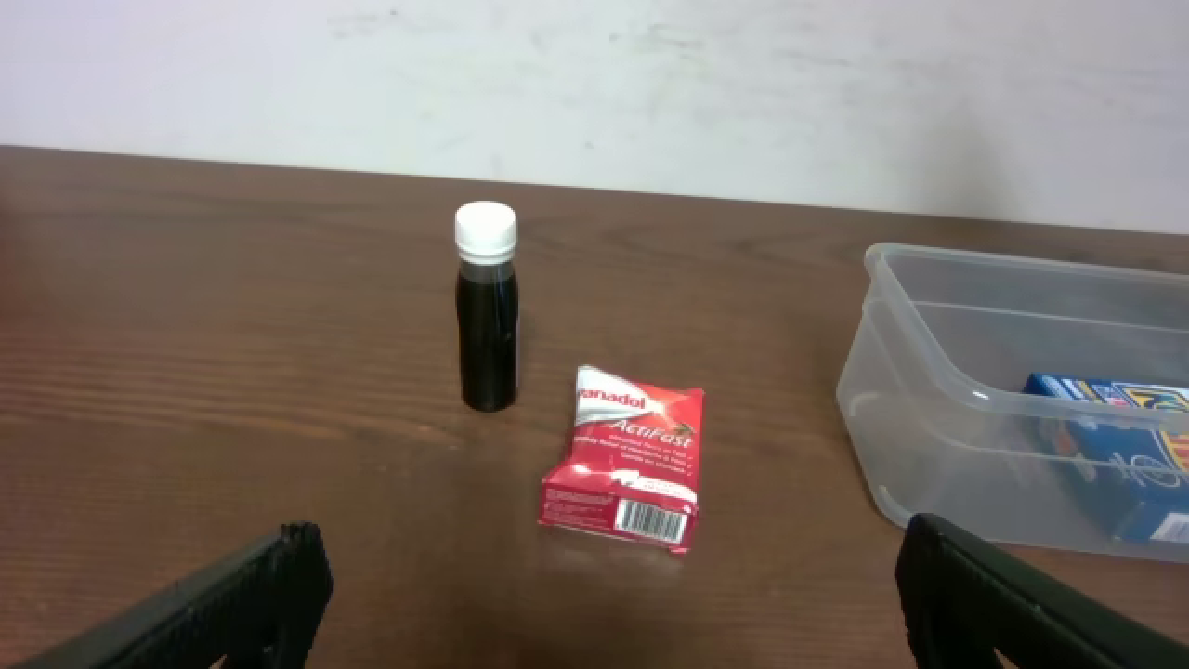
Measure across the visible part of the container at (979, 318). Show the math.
Real size ≈ 14.8 cm
Edges: (1005, 540), (1036, 261)
Apparent size = sqrt((1036 - 1005)^2 + (540 - 261)^2) = 281 px
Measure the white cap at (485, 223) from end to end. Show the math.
Real size ≈ 3.1 cm
Edges: (485, 201), (485, 264)
Apparent size = 264 - 201 = 63 px
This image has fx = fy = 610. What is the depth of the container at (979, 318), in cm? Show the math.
Depth = focal length * real size / apparent size = 610 * 14.8 / 281 = 32.1 cm
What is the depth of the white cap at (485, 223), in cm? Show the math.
Depth = focal length * real size / apparent size = 610 * 3.1 / 63 = 30.0 cm
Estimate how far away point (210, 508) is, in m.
0.271
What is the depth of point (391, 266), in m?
0.443
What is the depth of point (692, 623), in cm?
25.3
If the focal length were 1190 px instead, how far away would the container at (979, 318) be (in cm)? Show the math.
Depth = focal length * real size / apparent size = 1190 * 14.8 / 281 = 62.7 cm
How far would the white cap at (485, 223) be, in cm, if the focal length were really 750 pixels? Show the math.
Depth = focal length * real size / apparent size = 750 * 3.1 / 63 = 36.9 cm
